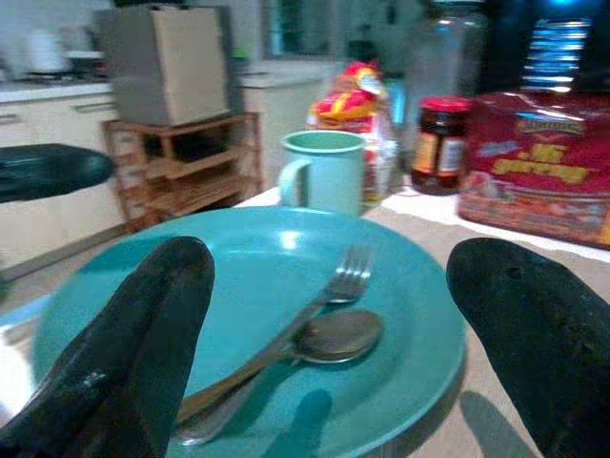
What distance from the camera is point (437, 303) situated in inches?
8.33

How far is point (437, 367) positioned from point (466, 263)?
0.099 m

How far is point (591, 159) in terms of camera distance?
30.9cm

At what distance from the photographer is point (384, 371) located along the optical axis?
0.609 feet

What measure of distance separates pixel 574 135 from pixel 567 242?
0.093 m

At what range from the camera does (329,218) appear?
0.304m

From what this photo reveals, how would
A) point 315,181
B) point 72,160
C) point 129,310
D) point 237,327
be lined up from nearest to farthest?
point 129,310, point 72,160, point 237,327, point 315,181

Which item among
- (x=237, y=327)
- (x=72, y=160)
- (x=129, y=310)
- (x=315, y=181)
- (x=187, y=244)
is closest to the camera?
(x=129, y=310)

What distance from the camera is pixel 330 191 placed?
13.79 inches

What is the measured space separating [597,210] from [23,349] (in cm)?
42.5

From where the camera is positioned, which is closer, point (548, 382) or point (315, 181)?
point (548, 382)

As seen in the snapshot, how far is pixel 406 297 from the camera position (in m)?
0.232

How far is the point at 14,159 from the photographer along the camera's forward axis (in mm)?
160

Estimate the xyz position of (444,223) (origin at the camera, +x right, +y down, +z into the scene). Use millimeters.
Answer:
(138, 0, 378)

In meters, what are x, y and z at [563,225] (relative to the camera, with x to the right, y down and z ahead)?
(0.226, 0.002, 0.334)

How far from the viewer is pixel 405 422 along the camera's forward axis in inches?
5.72

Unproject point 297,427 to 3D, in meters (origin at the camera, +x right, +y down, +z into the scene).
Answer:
(-0.003, 0.088, 0.165)

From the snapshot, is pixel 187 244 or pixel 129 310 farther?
pixel 187 244

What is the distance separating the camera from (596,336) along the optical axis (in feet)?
0.195

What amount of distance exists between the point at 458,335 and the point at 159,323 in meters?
0.156

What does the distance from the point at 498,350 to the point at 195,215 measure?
26.7 cm

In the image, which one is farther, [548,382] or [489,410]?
[489,410]

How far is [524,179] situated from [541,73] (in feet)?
0.711
